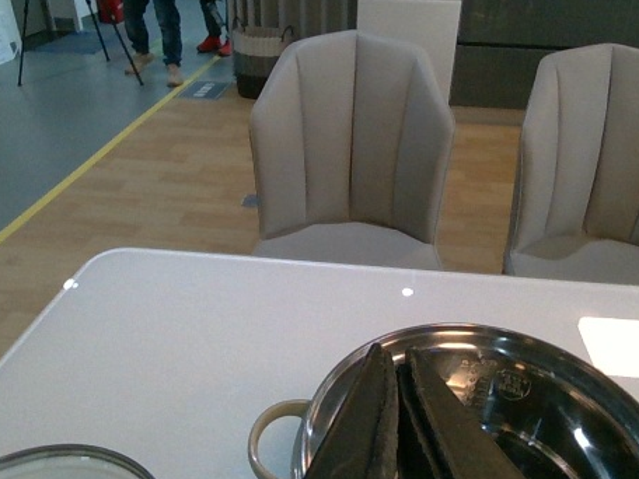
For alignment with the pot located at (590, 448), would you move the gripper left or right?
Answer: right
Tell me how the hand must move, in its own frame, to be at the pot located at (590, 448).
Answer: right: 17.5 cm, down: 26.5 cm and forward: 20.3 cm
